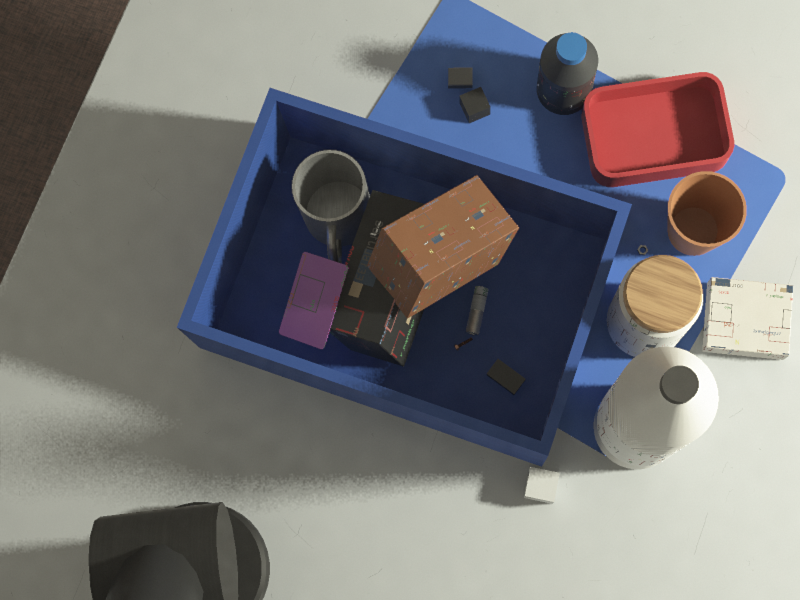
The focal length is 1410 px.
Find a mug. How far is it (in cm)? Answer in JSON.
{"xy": [331, 197], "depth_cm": 151.0}
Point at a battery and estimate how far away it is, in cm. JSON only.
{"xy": [477, 310], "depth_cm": 146.8}
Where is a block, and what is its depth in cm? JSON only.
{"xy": [506, 376], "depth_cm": 145.6}
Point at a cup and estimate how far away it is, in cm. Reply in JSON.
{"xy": [704, 212], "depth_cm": 149.0}
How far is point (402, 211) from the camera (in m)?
1.398
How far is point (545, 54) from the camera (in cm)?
144.1
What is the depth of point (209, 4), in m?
1.572
